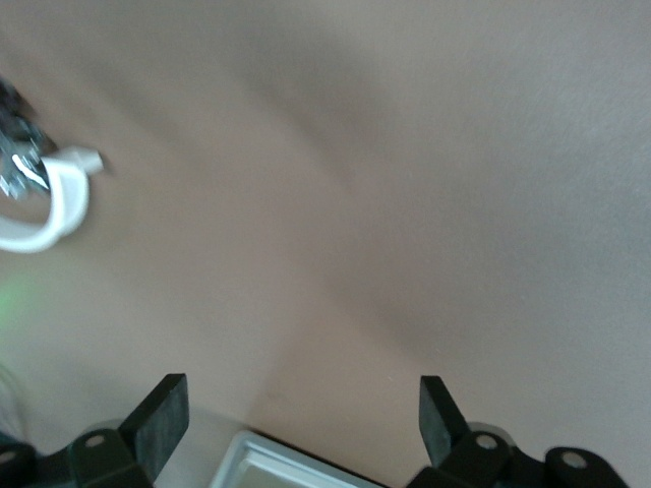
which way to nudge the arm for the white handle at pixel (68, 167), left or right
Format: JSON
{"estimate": "left"}
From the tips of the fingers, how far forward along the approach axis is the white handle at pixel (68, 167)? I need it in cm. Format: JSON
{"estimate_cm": 10.9}
